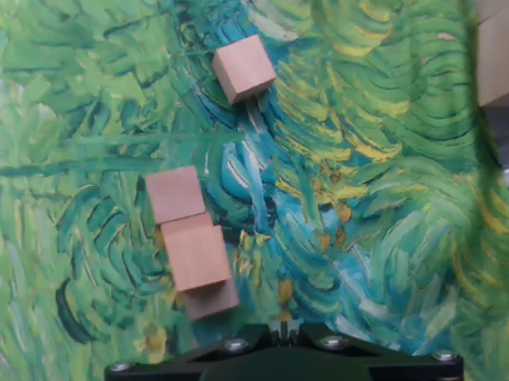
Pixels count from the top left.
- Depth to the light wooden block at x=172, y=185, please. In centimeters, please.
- Approx. 30.8 cm.
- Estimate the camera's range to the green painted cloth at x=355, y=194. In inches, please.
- Approx. 14.2 in.
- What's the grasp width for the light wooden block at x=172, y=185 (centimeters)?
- Approx. 3.0 cm.
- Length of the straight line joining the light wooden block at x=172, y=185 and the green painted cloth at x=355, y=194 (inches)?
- Approx. 5.1 in.
